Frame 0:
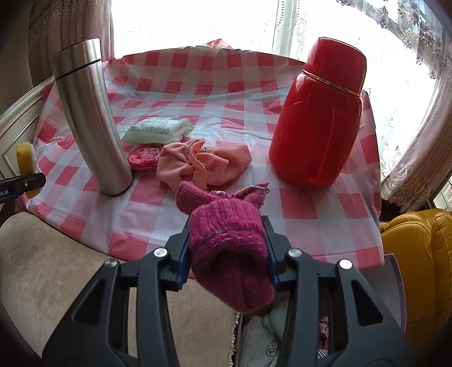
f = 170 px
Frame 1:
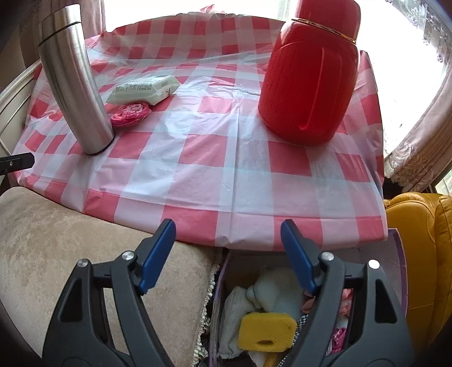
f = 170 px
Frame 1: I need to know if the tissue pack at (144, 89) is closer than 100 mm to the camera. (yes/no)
No.
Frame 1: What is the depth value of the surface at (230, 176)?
The image puts the surface at (230, 176) at a depth of 196 mm.
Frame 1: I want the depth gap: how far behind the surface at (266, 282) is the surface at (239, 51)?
With the surface at (266, 282) set to zero depth, the surface at (239, 51) sits at 268 mm.
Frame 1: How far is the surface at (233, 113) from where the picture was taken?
Relative to the camera, the surface at (233, 113) sits at a depth of 268 mm.
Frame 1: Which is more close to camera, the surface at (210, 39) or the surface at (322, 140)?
Checking the surface at (210, 39) against the surface at (322, 140), the one with less depth is the surface at (322, 140).
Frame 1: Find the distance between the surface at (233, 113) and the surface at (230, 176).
A string stretched from the surface at (233, 113) to the surface at (230, 176) would measure 124 mm.
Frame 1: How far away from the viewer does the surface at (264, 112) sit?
The distance from the camera to the surface at (264, 112) is 242 mm.
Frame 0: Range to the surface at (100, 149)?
The camera sees the surface at (100, 149) at a depth of 172 mm.
